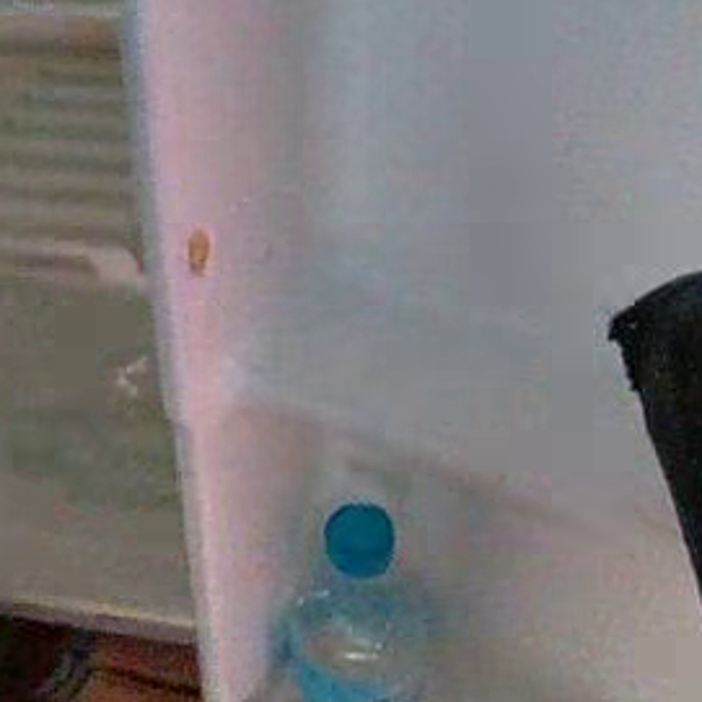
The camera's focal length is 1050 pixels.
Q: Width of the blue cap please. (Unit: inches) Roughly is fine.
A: Approx. 1 in.
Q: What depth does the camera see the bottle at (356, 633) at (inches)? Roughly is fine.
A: Approx. 19 in.
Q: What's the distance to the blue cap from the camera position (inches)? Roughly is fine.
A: Approx. 17 in.
